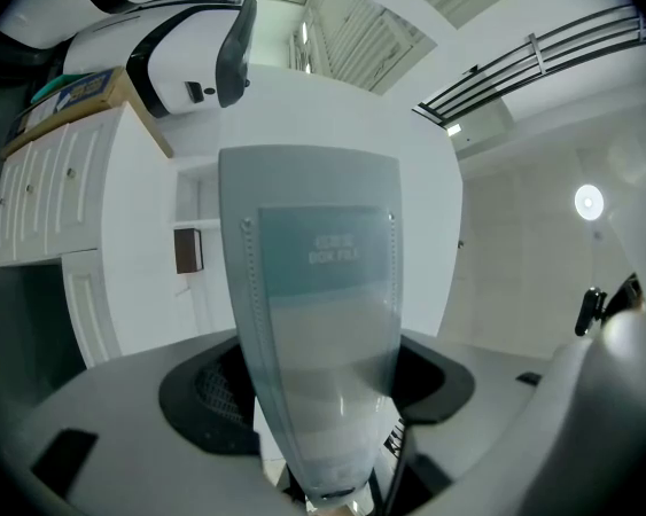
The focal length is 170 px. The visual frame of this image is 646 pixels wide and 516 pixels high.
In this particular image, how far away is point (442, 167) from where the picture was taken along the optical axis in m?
1.639

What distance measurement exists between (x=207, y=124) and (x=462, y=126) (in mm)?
4237

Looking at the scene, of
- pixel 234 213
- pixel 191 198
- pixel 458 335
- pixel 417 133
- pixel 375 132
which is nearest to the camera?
pixel 234 213

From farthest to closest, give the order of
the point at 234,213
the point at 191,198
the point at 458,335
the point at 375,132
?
the point at 458,335
the point at 375,132
the point at 191,198
the point at 234,213

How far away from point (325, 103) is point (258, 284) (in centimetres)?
157.8

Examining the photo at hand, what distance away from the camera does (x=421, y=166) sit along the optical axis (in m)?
1.471

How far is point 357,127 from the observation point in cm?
117.8

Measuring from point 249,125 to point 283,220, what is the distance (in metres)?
1.233

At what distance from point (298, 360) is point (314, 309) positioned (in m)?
0.026

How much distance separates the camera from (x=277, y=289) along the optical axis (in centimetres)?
6.7

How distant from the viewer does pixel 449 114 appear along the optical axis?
158.1cm

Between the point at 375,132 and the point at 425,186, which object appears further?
the point at 425,186

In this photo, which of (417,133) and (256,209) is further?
(417,133)

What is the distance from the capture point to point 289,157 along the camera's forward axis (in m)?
0.063

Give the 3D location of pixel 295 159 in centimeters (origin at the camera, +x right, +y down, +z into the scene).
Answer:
(-1.1, -4.0, 6.3)

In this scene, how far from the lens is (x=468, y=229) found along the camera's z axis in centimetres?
305.8

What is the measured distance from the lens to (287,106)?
3.128 ft

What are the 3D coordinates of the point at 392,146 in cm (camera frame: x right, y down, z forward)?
(64.0, -100.0, 132.1)

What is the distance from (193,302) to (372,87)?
2.303m

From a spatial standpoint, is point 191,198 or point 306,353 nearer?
point 306,353

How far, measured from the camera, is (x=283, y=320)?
0.227 feet

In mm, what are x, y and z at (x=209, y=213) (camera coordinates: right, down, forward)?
(-602, -228, 797)

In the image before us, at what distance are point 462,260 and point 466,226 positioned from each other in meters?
0.766
